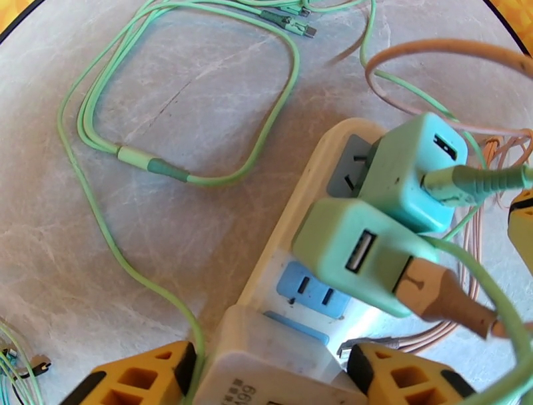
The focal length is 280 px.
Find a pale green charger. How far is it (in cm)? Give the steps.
Pixel: (353, 257)
Edge pixels: (344, 292), (384, 214)
Span in the image = sqrt((384 - 344)**2 + (292 - 214)**2) = 88 px
Real span ~ 2.7 cm
Distance from the camera = focal length * real span / span in the image = 280 * 2.7 / 88 = 8.6 cm
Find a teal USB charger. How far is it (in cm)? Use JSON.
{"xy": [407, 172], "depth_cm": 8.1}
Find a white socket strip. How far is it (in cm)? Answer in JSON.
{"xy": [302, 182], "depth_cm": 13.1}
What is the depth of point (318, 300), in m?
0.116
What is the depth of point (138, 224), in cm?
13.8
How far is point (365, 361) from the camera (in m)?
0.075
